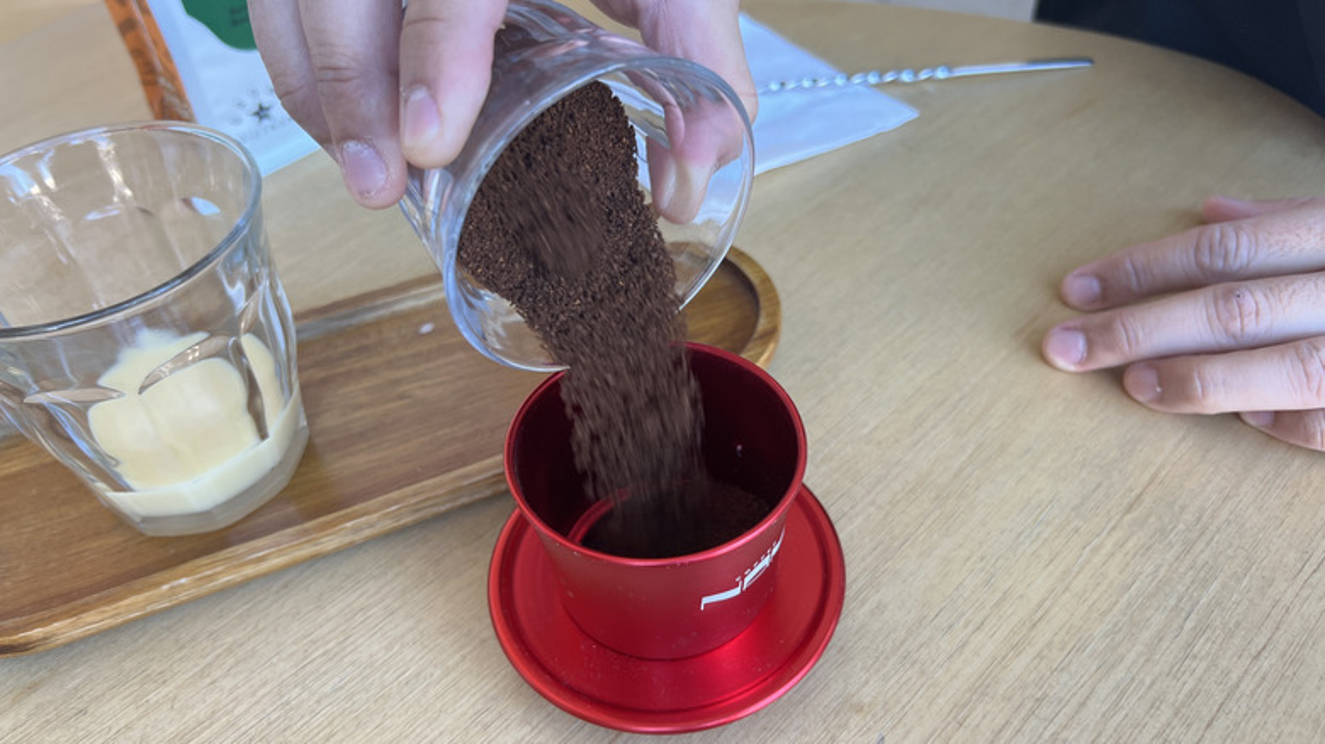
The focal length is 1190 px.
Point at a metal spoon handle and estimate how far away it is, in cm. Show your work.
Position in the image: (926, 73)
Edge pixels: (760, 90), (1093, 60)
Apparent size = √((1093 − 760)² + (90 − 60)²) = 334 px
Actual size ≈ 15.1 cm
Depth = focal length × actual size ÷ apparent size = 1190 × 15.1 ÷ 334 = 53.8 cm
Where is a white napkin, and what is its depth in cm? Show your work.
Position in the image: (809, 107)
Edge pixels: (746, 60), (873, 135)
Apparent size = √((873 − 746)² + (135 − 60)²) = 147 px
Actual size ≈ 6.4 cm
Depth = focal length × actual size ÷ apparent size = 1190 × 6.4 ÷ 147 = 51.8 cm
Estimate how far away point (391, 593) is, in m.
0.32
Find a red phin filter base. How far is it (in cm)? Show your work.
Position in the image: (678, 602)
Edge pixels: (508, 656), (814, 496)
Apparent size = √((814 − 508)² + (656 − 496)²) = 345 px
Actual size ≈ 8.4 cm
Depth = focal length × actual size ÷ apparent size = 1190 × 8.4 ÷ 345 = 29.0 cm
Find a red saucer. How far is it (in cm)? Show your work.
Position in the image: (668, 680)
Edge pixels: (505, 649), (834, 622)
Apparent size = √((834 − 505)² + (649 − 622)²) = 330 px
Actual size ≈ 8.1 cm
Depth = focal length × actual size ÷ apparent size = 1190 × 8.1 ÷ 330 = 29.2 cm
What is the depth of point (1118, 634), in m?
0.30
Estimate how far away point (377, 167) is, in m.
0.29
